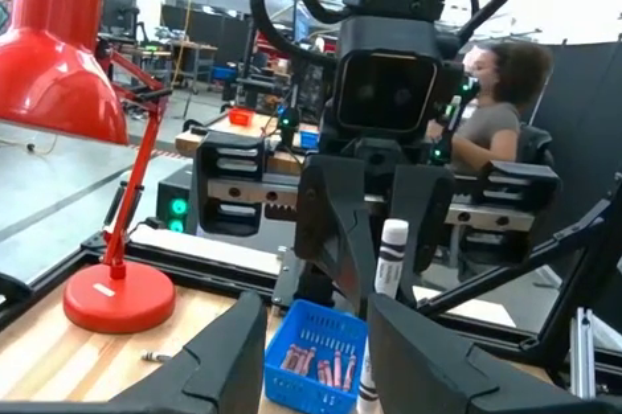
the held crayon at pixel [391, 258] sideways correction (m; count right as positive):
0.03
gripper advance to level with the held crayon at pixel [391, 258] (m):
0.05
